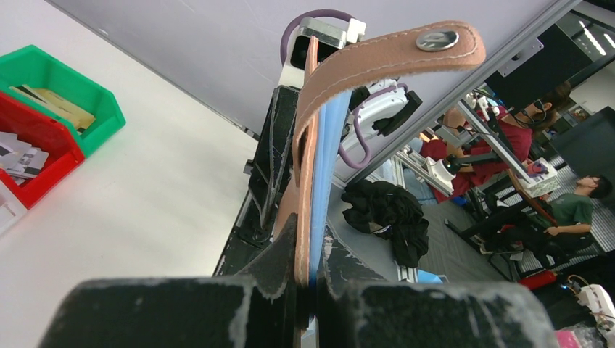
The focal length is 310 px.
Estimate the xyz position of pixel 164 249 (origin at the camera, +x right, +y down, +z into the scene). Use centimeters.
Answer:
(-25.9, 13.0, 54.7)

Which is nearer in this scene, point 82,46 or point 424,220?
point 82,46

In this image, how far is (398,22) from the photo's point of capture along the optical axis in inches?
28.51

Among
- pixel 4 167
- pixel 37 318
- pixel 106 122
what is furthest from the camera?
pixel 106 122

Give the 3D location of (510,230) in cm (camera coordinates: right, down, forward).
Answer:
(222.5, 62.9, 349.1)

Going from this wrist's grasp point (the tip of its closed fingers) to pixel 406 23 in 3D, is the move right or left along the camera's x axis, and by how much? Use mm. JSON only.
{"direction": "right", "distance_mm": 220}

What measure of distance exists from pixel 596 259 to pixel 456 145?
316.2 centimetres

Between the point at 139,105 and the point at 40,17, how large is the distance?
276mm

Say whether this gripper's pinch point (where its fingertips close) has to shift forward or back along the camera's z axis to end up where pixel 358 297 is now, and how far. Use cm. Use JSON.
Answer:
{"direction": "back", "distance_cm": 11.6}

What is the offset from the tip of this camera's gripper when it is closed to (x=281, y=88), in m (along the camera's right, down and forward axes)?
(-0.025, -0.094, 0.124)

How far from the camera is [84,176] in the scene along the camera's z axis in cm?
53.4

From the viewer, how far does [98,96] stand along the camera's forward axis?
576 mm

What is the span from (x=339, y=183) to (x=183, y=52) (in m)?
0.585

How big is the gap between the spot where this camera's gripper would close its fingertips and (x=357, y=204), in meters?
0.788

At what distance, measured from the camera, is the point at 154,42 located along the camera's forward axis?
32.45 inches

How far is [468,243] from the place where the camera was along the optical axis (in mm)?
3563

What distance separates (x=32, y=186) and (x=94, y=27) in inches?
22.76

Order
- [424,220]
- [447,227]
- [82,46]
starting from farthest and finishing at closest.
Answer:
1. [447,227]
2. [424,220]
3. [82,46]

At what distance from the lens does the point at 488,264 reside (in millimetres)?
3545

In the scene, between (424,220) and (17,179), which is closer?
(17,179)

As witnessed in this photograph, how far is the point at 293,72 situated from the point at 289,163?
0.272ft

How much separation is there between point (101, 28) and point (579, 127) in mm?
4425

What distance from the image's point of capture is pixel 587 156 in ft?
10.857

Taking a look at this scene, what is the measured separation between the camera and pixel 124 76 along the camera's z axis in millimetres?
722

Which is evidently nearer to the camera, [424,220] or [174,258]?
[174,258]

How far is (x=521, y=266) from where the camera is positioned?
3846 millimetres

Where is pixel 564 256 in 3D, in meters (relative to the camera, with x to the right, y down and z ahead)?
(2.651, 0.857, 3.266)
